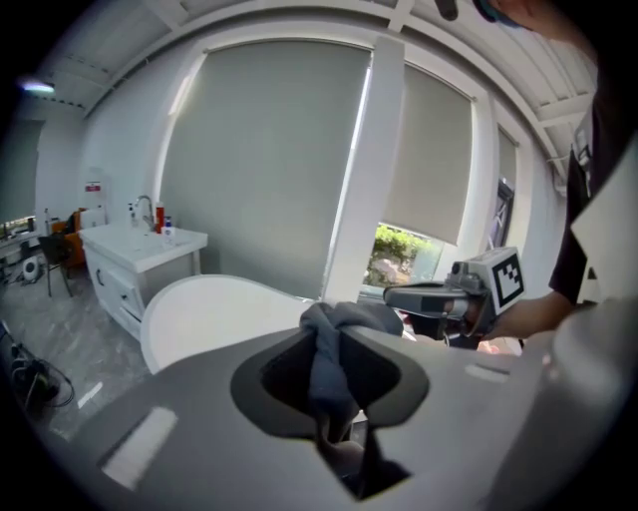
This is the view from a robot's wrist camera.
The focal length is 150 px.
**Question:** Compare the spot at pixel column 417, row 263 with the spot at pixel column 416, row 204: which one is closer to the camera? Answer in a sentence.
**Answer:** Of the two, the spot at pixel column 417, row 263 and the spot at pixel column 416, row 204, the one nearest the camera is the spot at pixel column 416, row 204.

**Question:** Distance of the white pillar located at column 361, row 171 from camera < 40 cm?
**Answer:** no

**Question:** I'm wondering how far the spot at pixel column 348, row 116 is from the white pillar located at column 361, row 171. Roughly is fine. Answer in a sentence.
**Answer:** The real-world distance between the white pillar located at column 361, row 171 and the spot at pixel column 348, row 116 is approximately 45 cm.

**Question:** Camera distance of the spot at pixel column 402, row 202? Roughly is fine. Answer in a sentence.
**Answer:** Looking through the camera, the spot at pixel column 402, row 202 is about 90 cm away.

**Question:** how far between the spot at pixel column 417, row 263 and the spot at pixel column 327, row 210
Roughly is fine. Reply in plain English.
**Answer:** Straight-line distance, the spot at pixel column 417, row 263 to the spot at pixel column 327, row 210: 94 cm.

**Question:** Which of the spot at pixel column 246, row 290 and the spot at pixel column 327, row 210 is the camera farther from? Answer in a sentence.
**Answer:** Of the spot at pixel column 246, row 290 and the spot at pixel column 327, row 210, the more distant from the viewpoint is the spot at pixel column 327, row 210.

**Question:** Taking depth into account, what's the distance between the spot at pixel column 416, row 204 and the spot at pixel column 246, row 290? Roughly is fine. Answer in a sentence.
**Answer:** The estimated distance from the spot at pixel column 246, row 290 to the spot at pixel column 416, row 204 is 122 cm.

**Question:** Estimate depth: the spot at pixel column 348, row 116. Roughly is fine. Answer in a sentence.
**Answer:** The distance between the lens and the spot at pixel column 348, row 116 is 76 cm.

